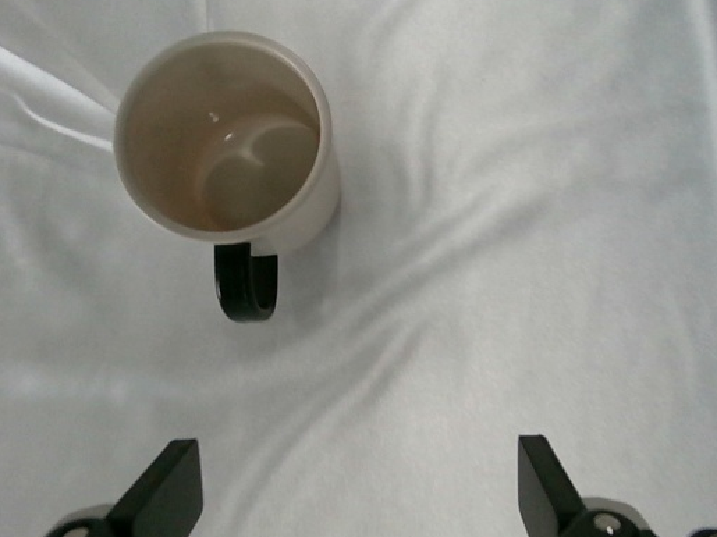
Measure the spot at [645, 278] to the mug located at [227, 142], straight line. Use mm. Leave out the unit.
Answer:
249
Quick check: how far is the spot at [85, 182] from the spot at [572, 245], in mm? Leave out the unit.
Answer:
284
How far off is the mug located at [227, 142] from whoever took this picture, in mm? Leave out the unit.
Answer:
311
